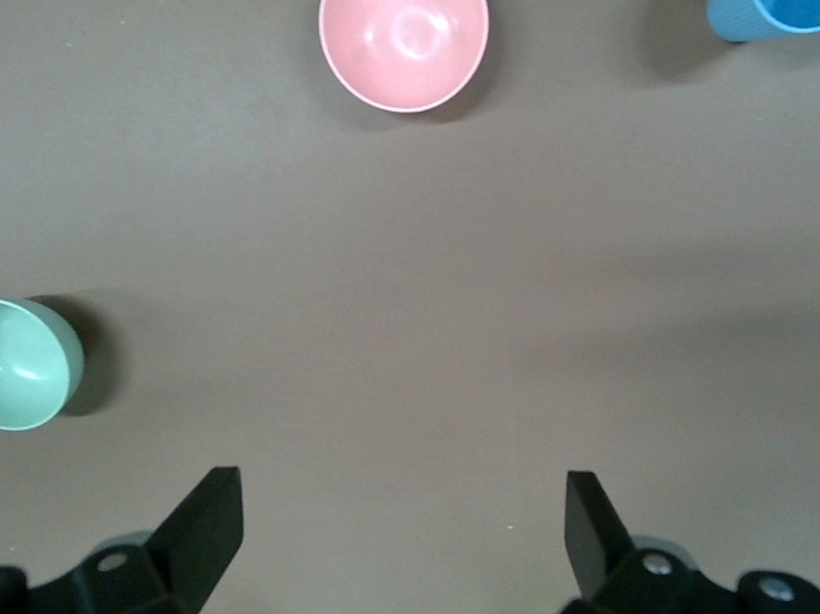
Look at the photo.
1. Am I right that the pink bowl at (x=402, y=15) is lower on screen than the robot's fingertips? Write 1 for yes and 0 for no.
0
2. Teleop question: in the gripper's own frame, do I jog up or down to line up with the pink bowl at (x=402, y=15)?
up
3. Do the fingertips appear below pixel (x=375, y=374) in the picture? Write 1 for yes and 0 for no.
1
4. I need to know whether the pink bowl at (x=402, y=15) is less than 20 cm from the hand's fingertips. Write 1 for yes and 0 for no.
0
